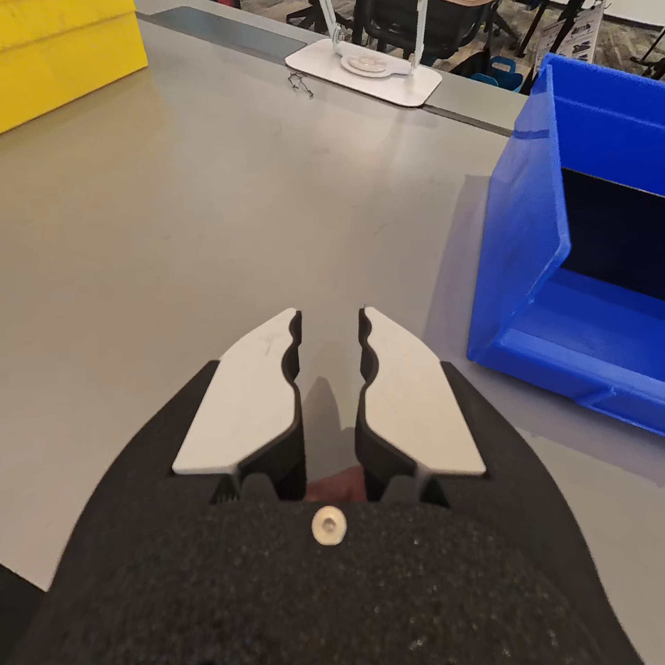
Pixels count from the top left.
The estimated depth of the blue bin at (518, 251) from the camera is 0.159 m.
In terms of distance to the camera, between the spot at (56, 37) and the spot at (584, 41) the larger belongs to the spot at (584, 41).
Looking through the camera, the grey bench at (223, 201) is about 0.259 m away.
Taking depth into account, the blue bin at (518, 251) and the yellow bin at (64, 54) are 0.467 m apart.
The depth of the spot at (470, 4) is 0.299 m.
